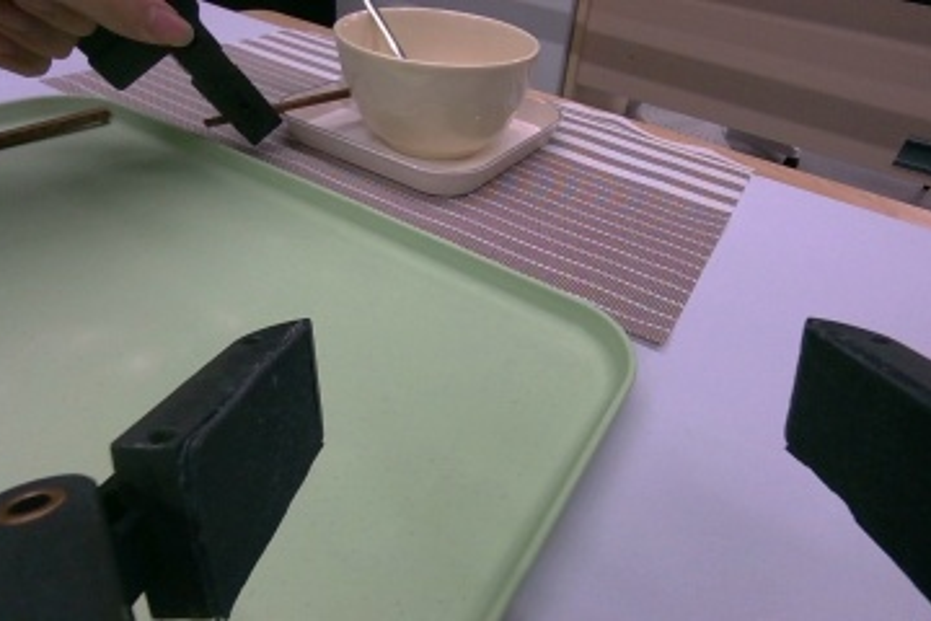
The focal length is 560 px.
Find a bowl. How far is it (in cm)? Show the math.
Location: (435, 97)
Opposite edges: (347, 82), (526, 82)
Size in pixels = 526 - 347 = 179 px
Physical size ≈ 10.2 cm
Depth = focal length * physical size / size in pixels = 560 * 10.2 / 179 = 31.9 cm
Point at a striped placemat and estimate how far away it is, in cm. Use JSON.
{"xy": [601, 218], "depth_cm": 32.4}
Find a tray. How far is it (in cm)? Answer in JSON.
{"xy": [146, 247], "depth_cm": 24.9}
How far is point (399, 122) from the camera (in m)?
0.319
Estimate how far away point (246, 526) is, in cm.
7.0
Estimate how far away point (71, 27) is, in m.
0.245
